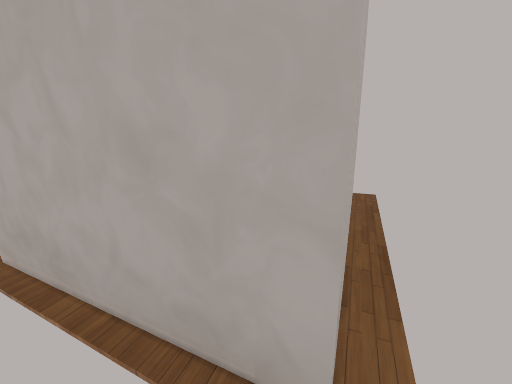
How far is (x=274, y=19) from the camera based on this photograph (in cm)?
69.4

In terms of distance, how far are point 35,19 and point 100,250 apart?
1386mm

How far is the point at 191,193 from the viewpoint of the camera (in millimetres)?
1045

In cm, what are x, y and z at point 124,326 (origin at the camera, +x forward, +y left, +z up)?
(165.5, 99.3, -101.6)

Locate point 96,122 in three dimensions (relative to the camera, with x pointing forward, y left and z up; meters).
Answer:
(1.186, 0.863, 0.376)

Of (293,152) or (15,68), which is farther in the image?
(15,68)

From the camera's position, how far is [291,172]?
0.811 meters

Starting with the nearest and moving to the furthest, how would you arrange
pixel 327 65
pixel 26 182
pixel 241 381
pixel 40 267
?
pixel 327 65 → pixel 241 381 → pixel 26 182 → pixel 40 267

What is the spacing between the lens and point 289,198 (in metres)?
0.844

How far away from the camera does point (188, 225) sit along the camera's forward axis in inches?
43.89

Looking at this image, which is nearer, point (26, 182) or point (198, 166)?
point (198, 166)

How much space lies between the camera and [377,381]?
1235mm

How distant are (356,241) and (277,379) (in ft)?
6.336

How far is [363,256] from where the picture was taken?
7.819ft

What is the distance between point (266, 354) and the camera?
1143mm

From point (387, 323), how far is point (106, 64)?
7.675 feet

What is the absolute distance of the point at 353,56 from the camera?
2.087ft

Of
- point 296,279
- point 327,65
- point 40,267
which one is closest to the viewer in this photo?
point 327,65

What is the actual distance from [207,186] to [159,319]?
110.5 centimetres

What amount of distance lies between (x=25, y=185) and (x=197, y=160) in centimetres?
177.6

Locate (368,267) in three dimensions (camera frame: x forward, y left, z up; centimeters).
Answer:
(220.0, -113.0, -75.8)

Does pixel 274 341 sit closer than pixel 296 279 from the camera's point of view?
No

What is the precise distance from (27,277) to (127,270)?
174.5 centimetres
